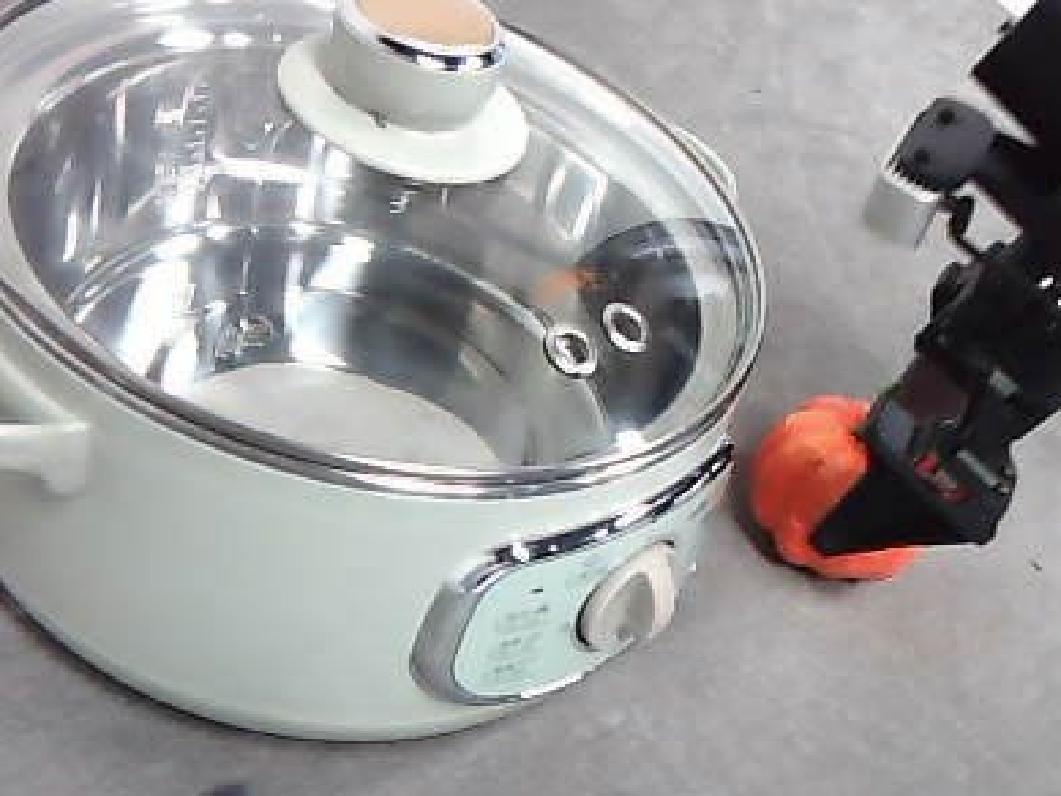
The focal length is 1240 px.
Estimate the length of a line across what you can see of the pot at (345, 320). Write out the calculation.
Real span ~ 21.7 cm
Edges: (131, 685), (487, 13)
Span in the image = sqrt((487 - 131)**2 + (685 - 13)**2) = 760 px
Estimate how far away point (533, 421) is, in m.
0.491
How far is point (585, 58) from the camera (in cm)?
76.6
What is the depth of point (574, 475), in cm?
32.7
